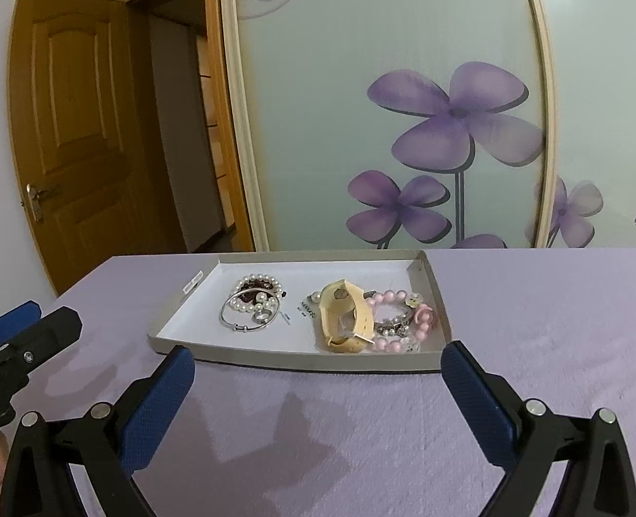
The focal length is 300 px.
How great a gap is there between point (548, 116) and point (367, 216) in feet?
1.924

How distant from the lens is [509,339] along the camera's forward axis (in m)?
0.242

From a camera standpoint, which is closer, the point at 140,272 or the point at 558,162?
the point at 140,272

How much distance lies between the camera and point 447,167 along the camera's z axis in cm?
67.4

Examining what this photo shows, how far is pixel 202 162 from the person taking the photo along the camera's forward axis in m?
2.339

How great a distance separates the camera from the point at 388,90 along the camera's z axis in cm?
61.6

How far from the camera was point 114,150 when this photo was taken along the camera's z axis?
1246mm

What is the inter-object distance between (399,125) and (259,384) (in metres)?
0.646

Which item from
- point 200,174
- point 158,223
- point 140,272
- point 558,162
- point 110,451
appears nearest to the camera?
point 110,451

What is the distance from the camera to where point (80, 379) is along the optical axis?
23.7 cm

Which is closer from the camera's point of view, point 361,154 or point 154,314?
point 154,314

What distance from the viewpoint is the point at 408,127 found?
2.128ft

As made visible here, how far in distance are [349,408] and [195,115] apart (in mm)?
2596

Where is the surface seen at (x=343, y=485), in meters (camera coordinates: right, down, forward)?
(0.016, 0.146, 0.150)

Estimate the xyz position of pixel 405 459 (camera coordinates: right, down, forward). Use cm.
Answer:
(5.9, 13.5, 16.1)

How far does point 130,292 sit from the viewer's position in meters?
0.410

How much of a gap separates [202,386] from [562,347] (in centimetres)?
35.0
